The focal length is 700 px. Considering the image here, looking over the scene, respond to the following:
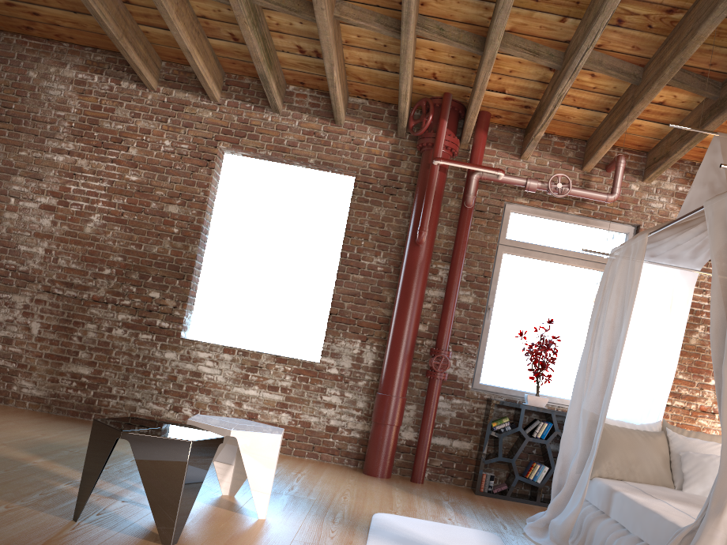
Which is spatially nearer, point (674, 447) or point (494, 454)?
point (674, 447)

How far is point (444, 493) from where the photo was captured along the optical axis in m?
5.71

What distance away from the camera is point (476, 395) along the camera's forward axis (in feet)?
20.6

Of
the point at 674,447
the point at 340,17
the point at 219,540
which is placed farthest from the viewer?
the point at 340,17

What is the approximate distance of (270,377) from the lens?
21.0 feet

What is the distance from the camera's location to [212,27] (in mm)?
5946

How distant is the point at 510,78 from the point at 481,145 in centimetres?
77

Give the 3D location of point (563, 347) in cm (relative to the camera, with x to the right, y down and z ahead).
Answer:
(188, 70, 640)

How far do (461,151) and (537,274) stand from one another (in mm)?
1362

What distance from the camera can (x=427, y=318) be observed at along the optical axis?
6.40 metres

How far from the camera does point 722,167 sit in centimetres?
291

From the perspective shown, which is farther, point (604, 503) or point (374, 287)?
point (374, 287)

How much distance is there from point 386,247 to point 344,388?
1354 mm

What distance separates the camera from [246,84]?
266 inches

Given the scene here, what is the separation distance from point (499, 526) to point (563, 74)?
3.24 m

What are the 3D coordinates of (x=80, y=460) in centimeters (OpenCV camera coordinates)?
(-187, 125, 468)

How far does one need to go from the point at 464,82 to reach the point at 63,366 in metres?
4.35

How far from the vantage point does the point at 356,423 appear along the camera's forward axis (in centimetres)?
630

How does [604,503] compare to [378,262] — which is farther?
[378,262]

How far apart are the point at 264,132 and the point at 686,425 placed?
4.77 m

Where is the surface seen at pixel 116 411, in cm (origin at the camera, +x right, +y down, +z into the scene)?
(-223, 127, 642)

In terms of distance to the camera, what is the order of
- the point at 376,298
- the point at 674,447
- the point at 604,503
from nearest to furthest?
the point at 604,503 → the point at 674,447 → the point at 376,298

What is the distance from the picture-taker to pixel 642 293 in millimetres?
5077
